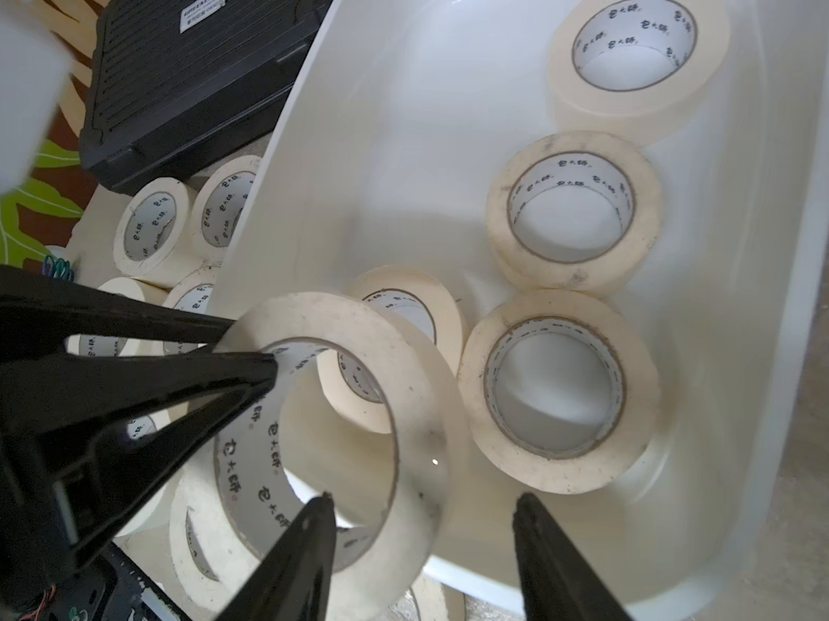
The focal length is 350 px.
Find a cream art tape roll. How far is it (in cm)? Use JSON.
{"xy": [577, 468], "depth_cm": 20.0}
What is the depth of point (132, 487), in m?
0.12
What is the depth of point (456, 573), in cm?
16.2
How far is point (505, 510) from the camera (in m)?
0.21
